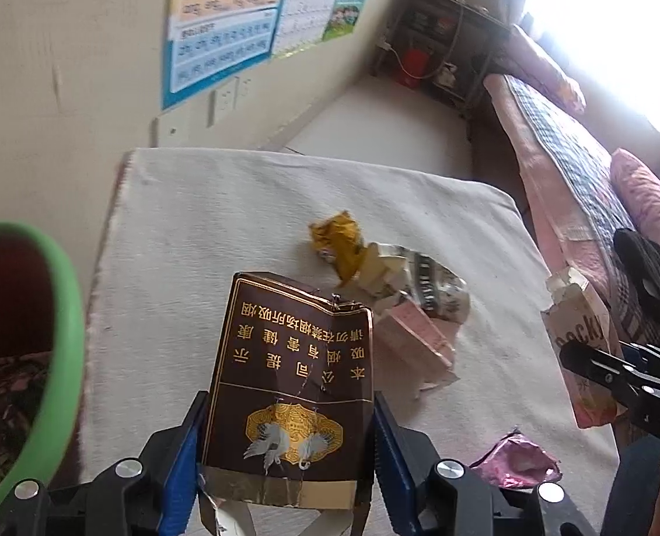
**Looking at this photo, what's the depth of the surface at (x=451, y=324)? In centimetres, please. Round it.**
28 centimetres.

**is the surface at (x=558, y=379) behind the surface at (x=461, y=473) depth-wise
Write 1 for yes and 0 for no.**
1

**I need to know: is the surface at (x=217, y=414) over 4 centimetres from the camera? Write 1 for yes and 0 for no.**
1

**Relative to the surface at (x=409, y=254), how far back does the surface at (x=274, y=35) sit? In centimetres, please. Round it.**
Approximately 42 centimetres.

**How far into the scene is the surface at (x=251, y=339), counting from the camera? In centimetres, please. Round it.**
10 centimetres, roughly.

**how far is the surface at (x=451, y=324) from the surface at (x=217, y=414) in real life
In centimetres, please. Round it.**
Around 23 centimetres, point to point.

